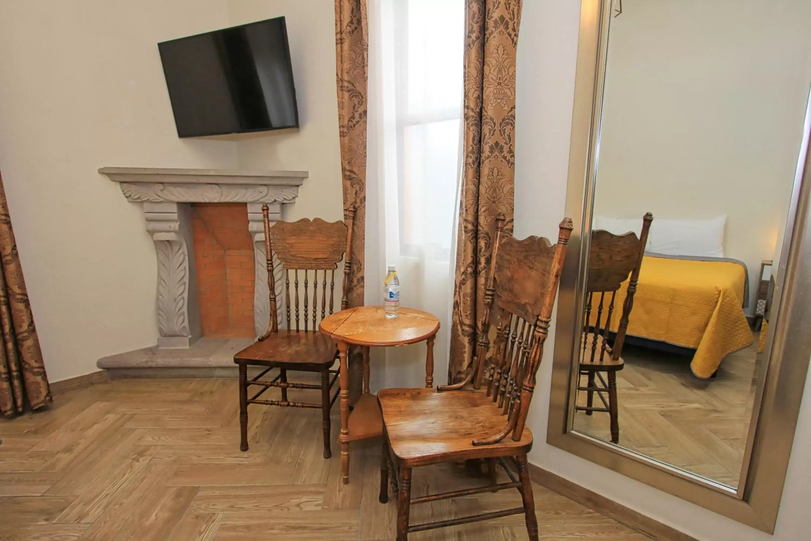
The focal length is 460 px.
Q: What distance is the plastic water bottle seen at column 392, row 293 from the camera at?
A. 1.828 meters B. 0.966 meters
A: A
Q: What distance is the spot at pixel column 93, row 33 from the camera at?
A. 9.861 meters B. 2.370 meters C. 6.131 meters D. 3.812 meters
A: B
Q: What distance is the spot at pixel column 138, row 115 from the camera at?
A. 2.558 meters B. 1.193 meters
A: A
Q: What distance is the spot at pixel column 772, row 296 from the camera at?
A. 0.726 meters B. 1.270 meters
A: B
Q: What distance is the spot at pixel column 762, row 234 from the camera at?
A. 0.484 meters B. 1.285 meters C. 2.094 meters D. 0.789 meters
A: B
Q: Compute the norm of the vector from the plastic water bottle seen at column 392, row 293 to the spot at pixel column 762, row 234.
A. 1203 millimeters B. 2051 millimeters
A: A
